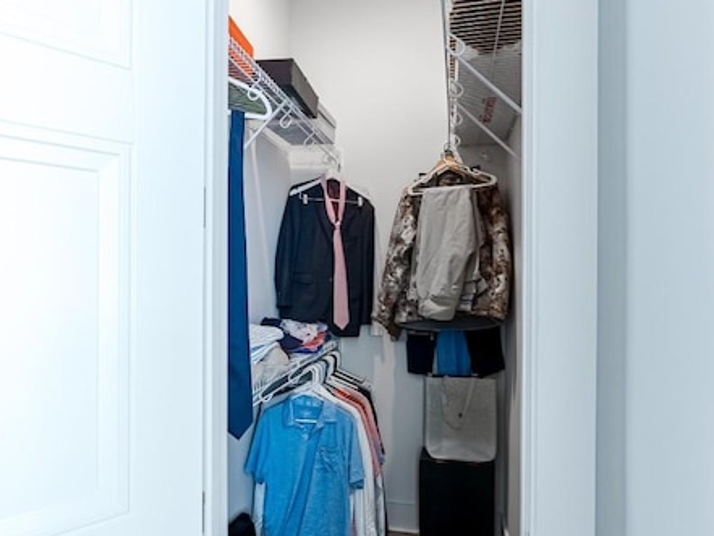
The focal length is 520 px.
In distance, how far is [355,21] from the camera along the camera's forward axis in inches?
116

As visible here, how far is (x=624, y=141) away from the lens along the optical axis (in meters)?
0.72

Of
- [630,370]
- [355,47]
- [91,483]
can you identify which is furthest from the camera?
[355,47]

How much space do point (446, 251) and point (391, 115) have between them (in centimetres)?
104

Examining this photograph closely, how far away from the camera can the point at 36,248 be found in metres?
0.79

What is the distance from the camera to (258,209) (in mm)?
2466

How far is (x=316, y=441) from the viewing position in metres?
2.12

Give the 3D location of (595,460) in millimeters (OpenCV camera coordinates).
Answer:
(349, 283, 759)

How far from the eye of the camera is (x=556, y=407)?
30.0 inches

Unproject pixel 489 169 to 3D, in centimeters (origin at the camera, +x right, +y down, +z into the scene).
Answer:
(73, -54, 288)

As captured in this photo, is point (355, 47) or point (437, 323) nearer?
point (437, 323)

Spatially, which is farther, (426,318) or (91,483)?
(426,318)

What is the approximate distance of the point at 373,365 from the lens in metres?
2.90

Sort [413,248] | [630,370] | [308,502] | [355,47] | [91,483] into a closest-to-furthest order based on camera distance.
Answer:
1. [630,370]
2. [91,483]
3. [308,502]
4. [413,248]
5. [355,47]

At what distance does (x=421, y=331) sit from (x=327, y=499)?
95 centimetres

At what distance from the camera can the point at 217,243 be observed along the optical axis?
3.21 feet

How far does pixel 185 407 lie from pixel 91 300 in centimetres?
24

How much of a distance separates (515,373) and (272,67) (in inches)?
66.0

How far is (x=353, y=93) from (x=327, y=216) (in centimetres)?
76

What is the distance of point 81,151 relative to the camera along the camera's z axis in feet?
2.72

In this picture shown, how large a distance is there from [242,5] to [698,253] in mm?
2268

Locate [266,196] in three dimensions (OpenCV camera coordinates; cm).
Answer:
(-45, -35, 258)

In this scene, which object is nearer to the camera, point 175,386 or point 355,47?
point 175,386
